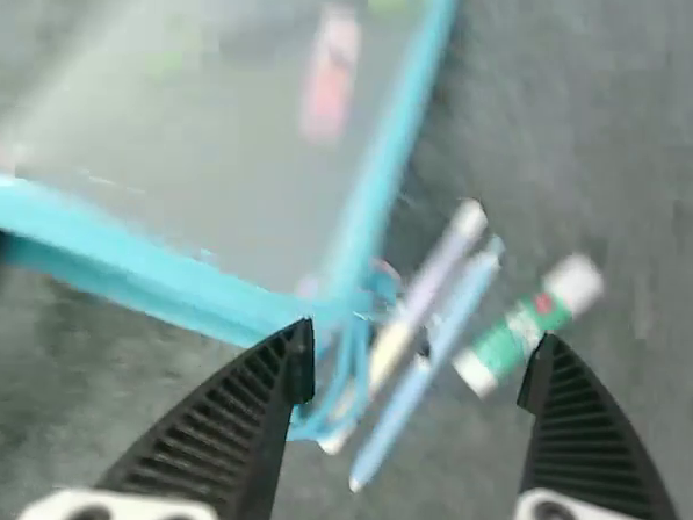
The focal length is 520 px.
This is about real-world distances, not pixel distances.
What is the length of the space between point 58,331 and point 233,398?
211 mm

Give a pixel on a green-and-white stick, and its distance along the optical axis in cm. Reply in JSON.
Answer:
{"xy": [524, 320], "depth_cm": 26.7}

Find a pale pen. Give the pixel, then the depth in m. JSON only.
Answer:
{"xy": [425, 290], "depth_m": 0.264}

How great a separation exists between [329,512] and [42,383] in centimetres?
15.9

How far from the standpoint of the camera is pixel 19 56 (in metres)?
0.278

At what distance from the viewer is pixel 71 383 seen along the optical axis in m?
0.270

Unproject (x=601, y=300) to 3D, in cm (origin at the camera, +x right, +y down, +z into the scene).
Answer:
(13.2, 2.1, 26.8)

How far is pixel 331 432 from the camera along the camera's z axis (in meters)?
0.267

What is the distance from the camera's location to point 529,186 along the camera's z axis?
274 millimetres

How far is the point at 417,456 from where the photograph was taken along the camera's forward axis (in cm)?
26.7

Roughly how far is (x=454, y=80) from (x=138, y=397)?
0.234 metres

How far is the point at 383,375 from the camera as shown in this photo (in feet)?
0.863

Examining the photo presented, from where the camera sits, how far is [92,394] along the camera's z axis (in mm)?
270

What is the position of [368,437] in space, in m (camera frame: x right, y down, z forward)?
(0.011, 0.089, 0.265)

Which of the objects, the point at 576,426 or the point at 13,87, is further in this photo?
the point at 13,87

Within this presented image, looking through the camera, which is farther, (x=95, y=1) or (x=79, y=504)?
(x=95, y=1)

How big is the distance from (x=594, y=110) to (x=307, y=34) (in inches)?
6.30

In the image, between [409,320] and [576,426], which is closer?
[576,426]

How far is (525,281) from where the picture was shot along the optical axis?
0.269m

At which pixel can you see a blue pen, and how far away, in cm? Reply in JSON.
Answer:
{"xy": [425, 377], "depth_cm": 26.6}
